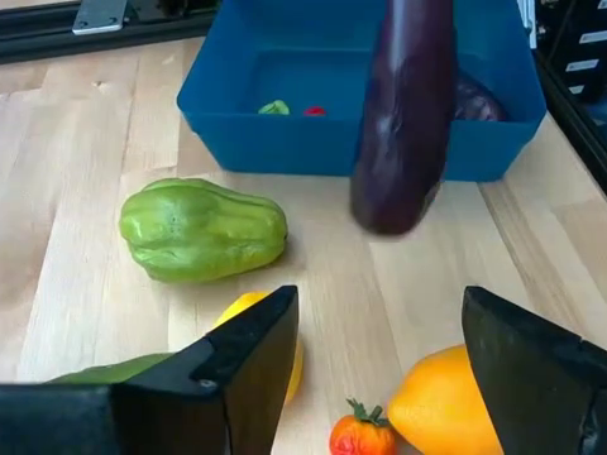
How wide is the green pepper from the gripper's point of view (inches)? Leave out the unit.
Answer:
2.6
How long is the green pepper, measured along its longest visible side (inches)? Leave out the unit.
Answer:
4.0
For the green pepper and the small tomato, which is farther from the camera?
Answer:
green pepper
